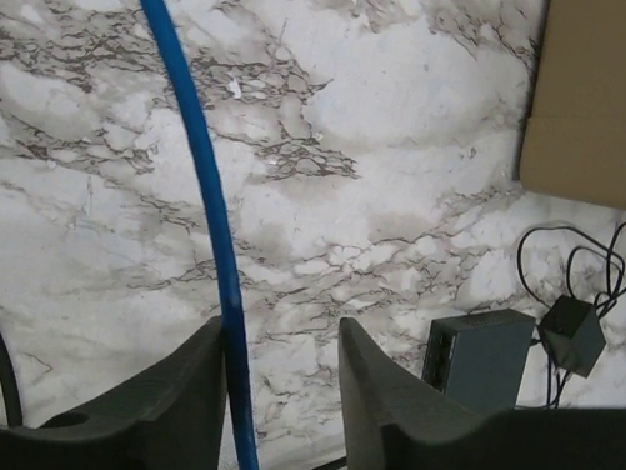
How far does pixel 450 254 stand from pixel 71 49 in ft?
0.888

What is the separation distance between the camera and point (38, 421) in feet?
0.730

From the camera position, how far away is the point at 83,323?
0.740 ft

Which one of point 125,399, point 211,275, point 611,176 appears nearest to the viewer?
point 125,399

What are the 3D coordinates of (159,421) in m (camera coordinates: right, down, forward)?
(-0.023, 0.029, 0.073)

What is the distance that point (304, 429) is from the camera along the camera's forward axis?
31.8 cm

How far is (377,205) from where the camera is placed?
312mm

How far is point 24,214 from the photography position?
203 millimetres

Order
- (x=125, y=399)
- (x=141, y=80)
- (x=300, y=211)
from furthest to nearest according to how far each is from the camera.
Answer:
(x=300, y=211)
(x=141, y=80)
(x=125, y=399)

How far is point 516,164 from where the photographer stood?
382 millimetres

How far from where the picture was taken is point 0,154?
0.639 feet

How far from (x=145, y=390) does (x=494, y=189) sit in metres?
0.338

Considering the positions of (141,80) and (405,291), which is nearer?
(141,80)

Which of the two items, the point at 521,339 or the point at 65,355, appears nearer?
the point at 65,355

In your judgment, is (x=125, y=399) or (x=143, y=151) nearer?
(x=125, y=399)

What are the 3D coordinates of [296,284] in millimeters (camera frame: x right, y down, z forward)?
(-10, 29, 290)

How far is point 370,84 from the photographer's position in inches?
11.37

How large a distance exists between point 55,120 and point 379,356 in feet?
0.564

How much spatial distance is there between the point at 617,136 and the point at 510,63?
90 millimetres

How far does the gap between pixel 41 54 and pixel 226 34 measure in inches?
3.21

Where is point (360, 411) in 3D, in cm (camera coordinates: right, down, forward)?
(0.9, 3.2, 8.7)

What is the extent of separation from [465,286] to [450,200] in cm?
7.5

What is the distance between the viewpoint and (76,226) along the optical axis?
8.50 inches
